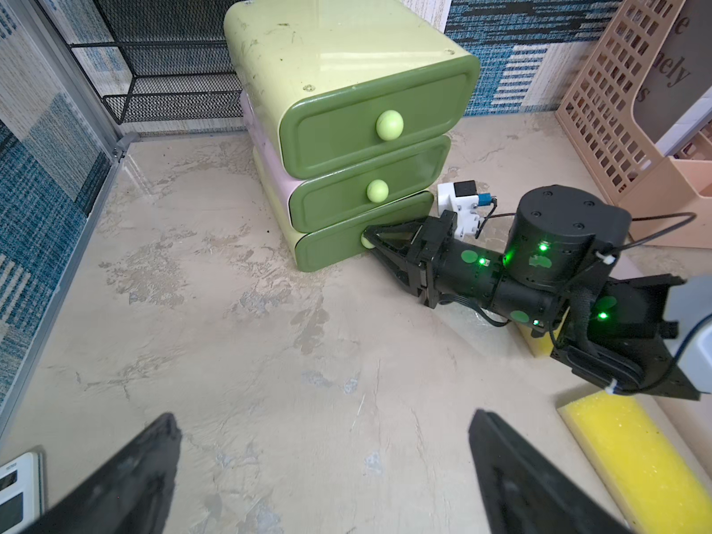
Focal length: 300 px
Would the sponge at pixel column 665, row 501 have to move leftward in the picture to reach its centre?
Yes.
Is 'go left' good advice for getting the gripper to the sponge, judging by the camera view?
No.
